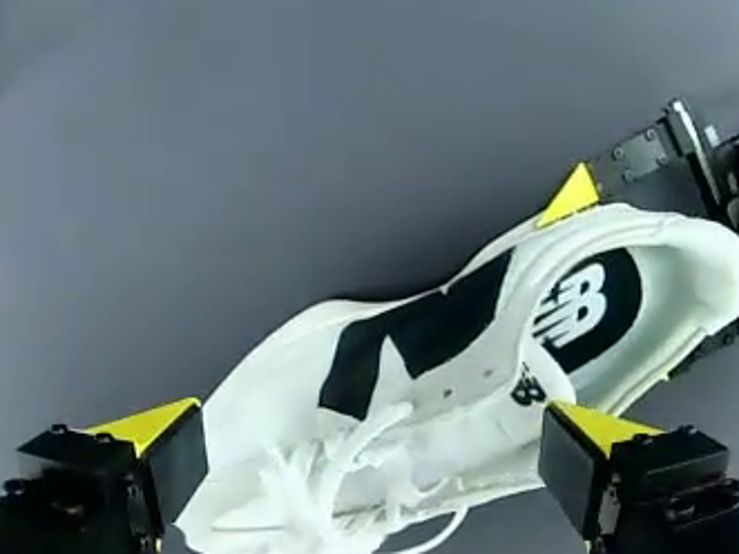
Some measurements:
**I want to know how far the sneaker near (445, 378) is from the point at (168, 170). Reply in plain English.**
My estimate is 193mm.

**Camera distance of the point at (94, 246)? Reply in plain English.**
250mm or so.

**How far does the camera sit from the point at (322, 289)? Reply in plain English.**
About 253mm.

**How much farther from the viewer is the point at (514, 34) than the point at (291, 467)? Reply in plain English.**
61mm behind.

**How far does the camera sit from the sneaker near (445, 378)? Reply in plain English.**
162mm, roughly.

